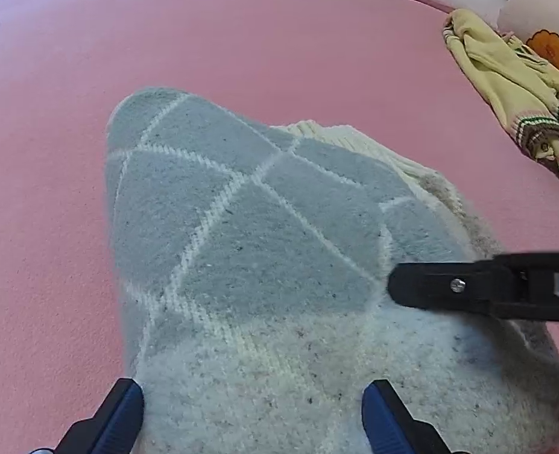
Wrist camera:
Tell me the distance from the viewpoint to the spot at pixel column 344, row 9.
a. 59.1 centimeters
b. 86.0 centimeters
a
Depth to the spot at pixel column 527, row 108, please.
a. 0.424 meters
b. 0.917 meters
a
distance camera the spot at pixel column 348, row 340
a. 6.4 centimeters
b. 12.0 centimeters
b
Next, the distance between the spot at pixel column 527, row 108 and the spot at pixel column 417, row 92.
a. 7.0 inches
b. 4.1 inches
a
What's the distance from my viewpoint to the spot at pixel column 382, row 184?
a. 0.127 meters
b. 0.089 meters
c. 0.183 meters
c
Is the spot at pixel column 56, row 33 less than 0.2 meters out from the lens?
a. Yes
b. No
b
